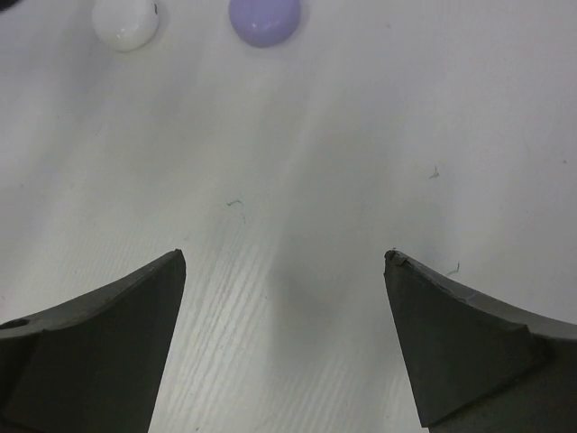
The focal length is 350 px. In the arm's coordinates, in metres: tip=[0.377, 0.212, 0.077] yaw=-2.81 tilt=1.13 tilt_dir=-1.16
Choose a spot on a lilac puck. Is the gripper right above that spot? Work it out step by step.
Lilac puck: at (263, 23)
Going straight down, the gripper lands at: (303, 270)
Error right in the image ≈ -0.021 m
Error up in the image ≈ 0.160 m
Image right, in the arm's axes = (cos(yaw), sin(yaw)) = (cos(-2.81), sin(-2.81)) = (-0.946, -0.326)
Image up, in the arm's axes = (-sin(yaw), cos(yaw)) = (0.326, -0.946)
Move = error right · image right + error up · image up = -0.021 · (-0.946, -0.326) + 0.160 · (0.326, -0.946) = (0.072, -0.145) m
Goal = tip + move = (0.377, 0.212) + (0.072, -0.145) = (0.449, 0.067) m
Distance to move = √(0.072² + (-0.145)²) = 0.162 m
Lined up (within 0.02 m)? 0.162 ≥ 0.02, so no
